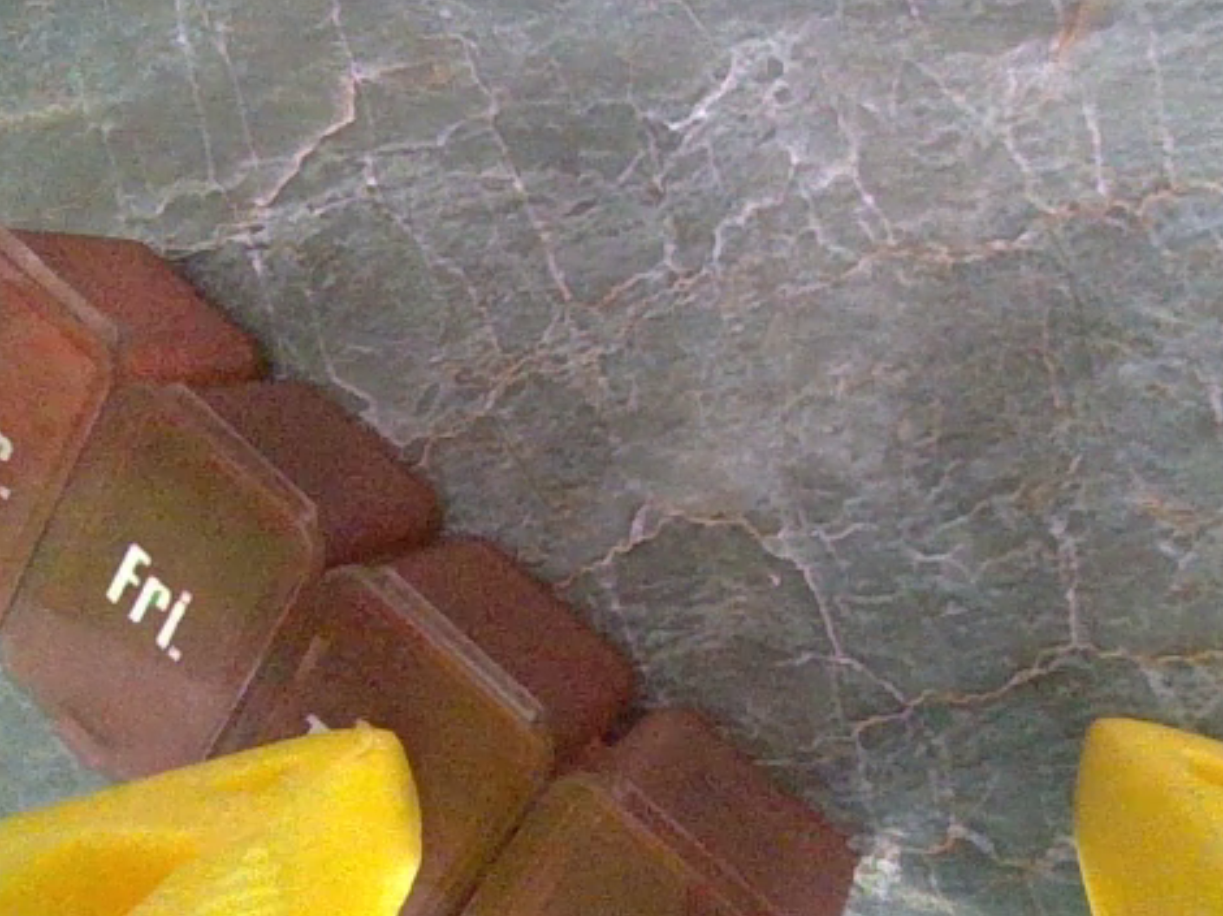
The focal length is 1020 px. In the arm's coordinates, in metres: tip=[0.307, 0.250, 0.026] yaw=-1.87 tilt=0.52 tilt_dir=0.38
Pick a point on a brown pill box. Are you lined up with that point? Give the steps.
Brown pill box: pixel (214, 498)
Going straight down, the gripper lands at: (747, 761)
Error right in the image ≈ -0.048 m
Error up in the image ≈ 0.024 m
Image right, in the arm's axes = (cos(yaw), sin(yaw)) = (cos(-1.87), sin(-1.87)) = (-0.295, -0.956)
Image up, in the arm's axes = (-sin(yaw), cos(yaw)) = (0.956, -0.295)
Move = error right · image right + error up · image up = -0.048 · (-0.295, -0.956) + 0.024 · (0.956, -0.295) = (0.037, 0.039) m
Goal = tip + move = (0.307, 0.250) + (0.037, 0.039) = (0.344, 0.289) m
Length of the move = √(0.037² + 0.039²) = 0.054 m
Lined up (within 0.02 m)? 0.054 ≥ 0.02, so no
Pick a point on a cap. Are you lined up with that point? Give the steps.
Cap: pixel (446, 649)
Going straight down, the gripper lands at: (747, 761)
Error right in the image ≈ -0.024 m
Error up in the image ≈ 0.011 m
Image right, in the arm's axes = (cos(yaw), sin(yaw)) = (cos(-1.87), sin(-1.87)) = (-0.295, -0.956)
Image up, in the arm's axes = (-sin(yaw), cos(yaw)) = (0.956, -0.295)
Move = error right · image right + error up · image up = -0.024 · (-0.295, -0.956) + 0.011 · (0.956, -0.295) = (0.018, 0.020) m
Goal = tip + move = (0.307, 0.250) + (0.018, 0.020) = (0.325, 0.270) m
Length of the move = √(0.018² + 0.020²) = 0.027 m
Lined up (within 0.02 m)? 0.027 ≥ 0.02, so no
